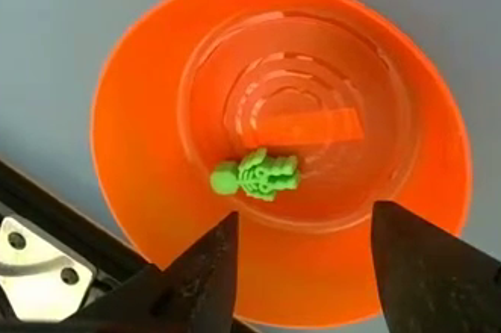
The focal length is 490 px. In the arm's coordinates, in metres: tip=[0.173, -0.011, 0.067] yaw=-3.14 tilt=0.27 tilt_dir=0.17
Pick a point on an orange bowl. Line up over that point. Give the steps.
Orange bowl: pixel (262, 61)
Spot straight below the gripper: (333, 113)
Error right in the image ≈ -0.027 m
Error up in the image ≈ 0.018 m
Image right, in the arm's axes = (cos(yaw), sin(yaw)) = (cos(-3.14), sin(-3.14)) = (-1.000, -0.002)
Image up, in the arm's axes = (-sin(yaw), cos(yaw)) = (0.002, -1.000)
Move = error right · image right + error up · image up = -0.027 · (-1.000, -0.002) + 0.018 · (0.002, -1.000) = (0.027, -0.018) m
Goal = tip + move = (0.173, -0.011) + (0.027, -0.018) = (0.200, -0.029) m
Distance to move = √(0.027² + (-0.018)²) = 0.032 m
Already lined up (within 0.02 m)? 0.032 ≥ 0.02, so no
